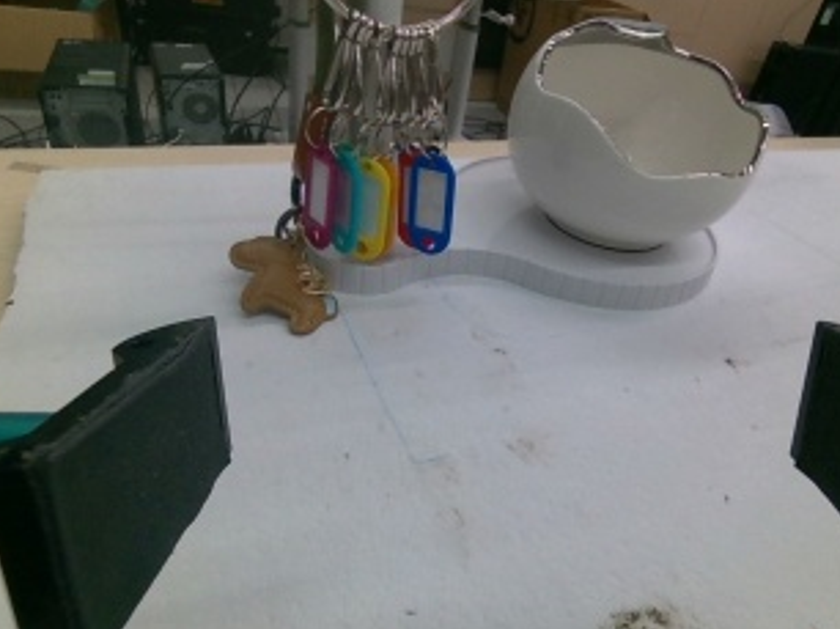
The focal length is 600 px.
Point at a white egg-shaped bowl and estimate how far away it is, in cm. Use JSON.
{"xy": [632, 124], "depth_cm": 37.4}
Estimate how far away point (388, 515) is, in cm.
19.0
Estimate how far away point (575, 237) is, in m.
0.335
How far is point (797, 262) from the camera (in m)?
0.387
